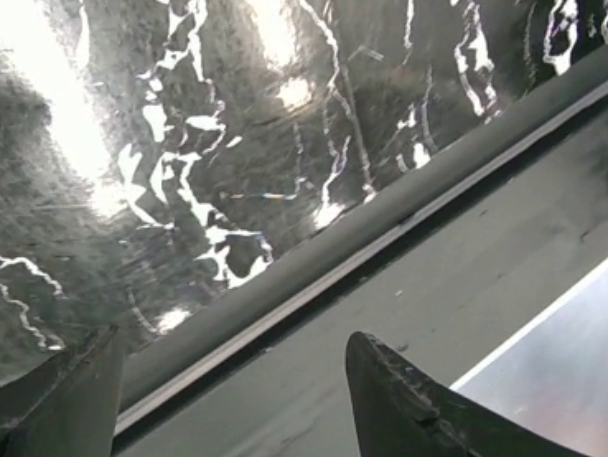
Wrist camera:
* **camera-to-point at (430, 301) distance:** 373 mm.
* **estimated depth of the point at (523, 266):** 415 mm.
* **depth at the point at (561, 429):** 549 mm.
* **excess range of the point at (363, 165) relative to the point at (73, 395):** 202 mm.
* **the point at (519, 279) depth estimate:** 419 mm.
* **the point at (361, 15) camera distance:** 274 mm.
* **spatial distance the point at (73, 395) to the point at (430, 301):** 291 mm.
